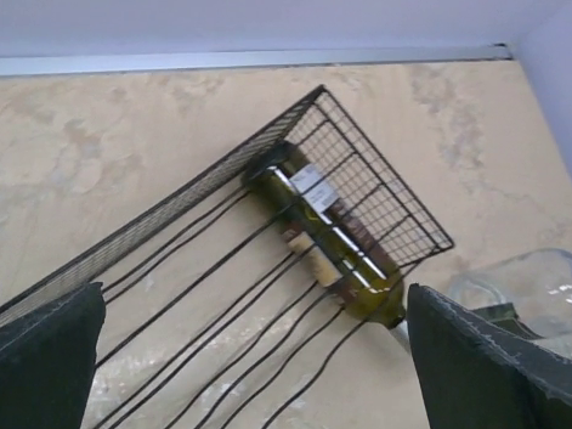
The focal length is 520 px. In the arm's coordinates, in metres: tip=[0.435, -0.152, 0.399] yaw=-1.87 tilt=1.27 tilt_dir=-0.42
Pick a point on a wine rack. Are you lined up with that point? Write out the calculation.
Wine rack: pixel (154, 241)
Going straight down, the gripper lands at: (117, 386)
Offset right in the picture ≈ 0.020 m
Offset up in the picture ≈ 0.142 m
Picture right, in the arm's axes = (cos(yaw), sin(yaw)) = (cos(-1.87), sin(-1.87)) = (-0.295, -0.956)
Picture up, in the arm's axes = (-sin(yaw), cos(yaw)) = (0.956, -0.295)
Move = offset right × picture right + offset up × picture up = 0.020 × (-0.295, -0.956) + 0.142 × (0.956, -0.295) = (0.130, -0.061) m
Goal = tip + move = (0.435, -0.152) + (0.130, -0.061) = (0.565, -0.213) m
Length of the move = √(0.130² + (-0.061)²) = 0.144 m
Lined up (within 0.02 m)? 0.144 ≥ 0.02, so no
